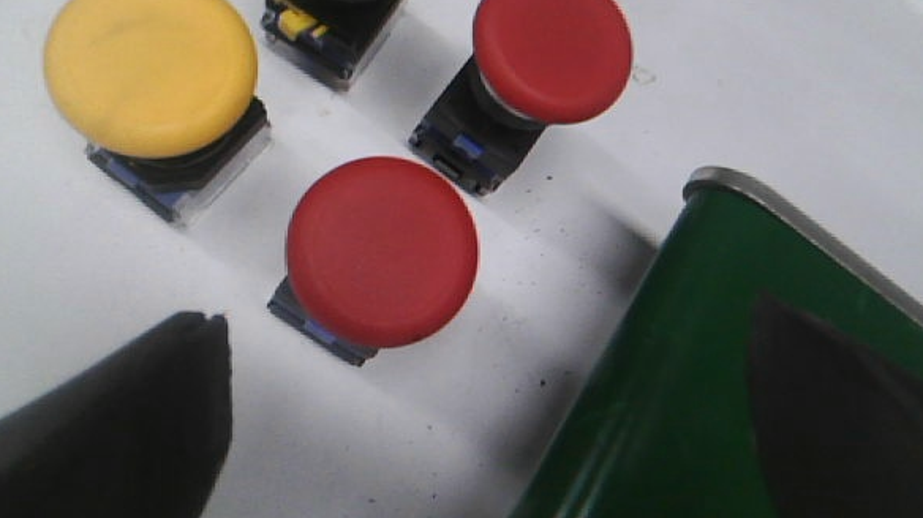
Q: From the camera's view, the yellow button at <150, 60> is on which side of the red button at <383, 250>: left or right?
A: left
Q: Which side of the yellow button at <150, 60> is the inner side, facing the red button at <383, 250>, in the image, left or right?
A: right
